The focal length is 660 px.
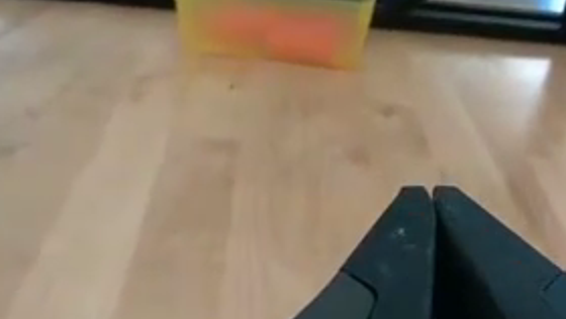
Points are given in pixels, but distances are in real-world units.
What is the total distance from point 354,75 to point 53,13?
31.0 centimetres

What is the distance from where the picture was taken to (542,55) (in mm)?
688

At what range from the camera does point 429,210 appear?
0.306 ft

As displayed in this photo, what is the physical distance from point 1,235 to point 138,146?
0.375 ft

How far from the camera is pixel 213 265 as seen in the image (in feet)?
1.16

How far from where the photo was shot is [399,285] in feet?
0.23

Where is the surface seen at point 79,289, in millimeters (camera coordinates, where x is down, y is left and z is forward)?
(61, 95, 331)

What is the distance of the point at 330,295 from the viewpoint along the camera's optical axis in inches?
2.74

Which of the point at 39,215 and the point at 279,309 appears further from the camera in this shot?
the point at 39,215

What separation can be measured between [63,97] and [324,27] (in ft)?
0.71

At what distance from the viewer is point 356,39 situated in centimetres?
58.5

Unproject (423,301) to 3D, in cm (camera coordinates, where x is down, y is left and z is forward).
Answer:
(1.5, -1.5, 6.8)

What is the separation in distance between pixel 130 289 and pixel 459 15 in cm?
54.0

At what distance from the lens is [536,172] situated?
461mm

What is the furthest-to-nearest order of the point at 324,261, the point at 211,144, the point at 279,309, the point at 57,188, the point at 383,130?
the point at 383,130 → the point at 211,144 → the point at 57,188 → the point at 324,261 → the point at 279,309

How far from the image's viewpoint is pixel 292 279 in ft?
1.13

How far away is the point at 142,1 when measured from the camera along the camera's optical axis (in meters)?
0.71

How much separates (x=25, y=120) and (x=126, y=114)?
67 mm

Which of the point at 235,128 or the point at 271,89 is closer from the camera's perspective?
the point at 235,128

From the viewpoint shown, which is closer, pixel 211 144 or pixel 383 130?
pixel 211 144

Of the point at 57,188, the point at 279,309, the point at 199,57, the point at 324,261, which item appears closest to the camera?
the point at 279,309

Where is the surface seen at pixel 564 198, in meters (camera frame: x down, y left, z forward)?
(0.027, -0.193, 0.429)

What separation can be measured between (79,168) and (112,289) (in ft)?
0.39
